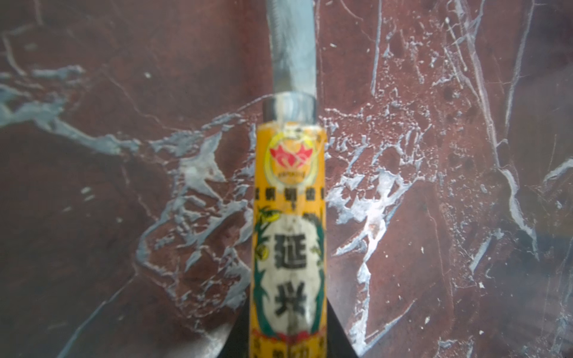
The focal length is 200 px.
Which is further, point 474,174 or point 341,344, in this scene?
point 474,174

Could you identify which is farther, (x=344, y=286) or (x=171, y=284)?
(x=344, y=286)

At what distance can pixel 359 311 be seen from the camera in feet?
0.401

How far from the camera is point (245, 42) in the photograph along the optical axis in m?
0.088

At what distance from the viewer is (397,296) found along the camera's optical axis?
0.436 ft

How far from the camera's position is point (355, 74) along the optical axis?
0.110 metres

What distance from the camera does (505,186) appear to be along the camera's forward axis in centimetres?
16.9

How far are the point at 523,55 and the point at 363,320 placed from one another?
234 millimetres

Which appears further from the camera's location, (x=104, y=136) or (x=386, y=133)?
(x=386, y=133)

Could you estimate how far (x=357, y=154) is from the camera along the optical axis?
11.4cm

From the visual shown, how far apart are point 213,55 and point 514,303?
31.1 cm

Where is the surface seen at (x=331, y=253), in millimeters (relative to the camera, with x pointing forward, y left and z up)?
(112, -25, -39)

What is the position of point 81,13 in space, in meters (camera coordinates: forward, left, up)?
(0.069, 0.070, 0.053)

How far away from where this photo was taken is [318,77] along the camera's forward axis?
102 mm

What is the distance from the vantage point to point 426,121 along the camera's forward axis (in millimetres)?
131

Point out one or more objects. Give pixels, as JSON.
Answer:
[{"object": "held sickle", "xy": [290, 232]}]

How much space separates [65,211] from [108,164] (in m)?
0.020

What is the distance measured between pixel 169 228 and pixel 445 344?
0.212 m
